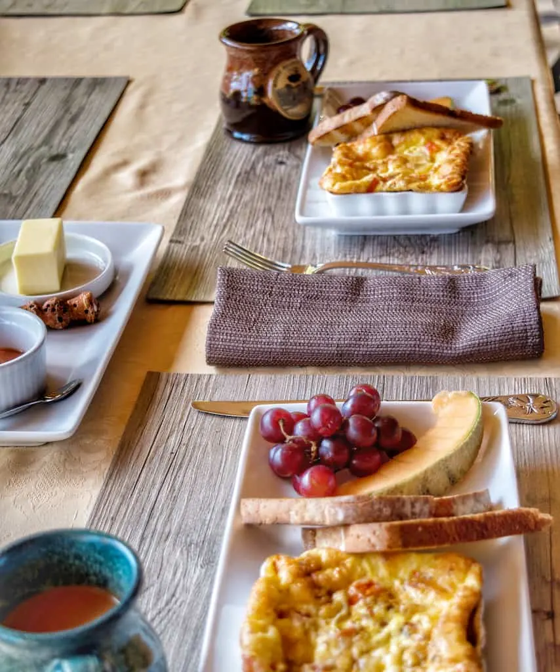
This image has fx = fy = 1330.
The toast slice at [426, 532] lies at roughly 69 cm from the camera.
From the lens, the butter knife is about 82 cm away.
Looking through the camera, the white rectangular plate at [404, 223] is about 100 cm away.
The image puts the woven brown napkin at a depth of 89 cm.
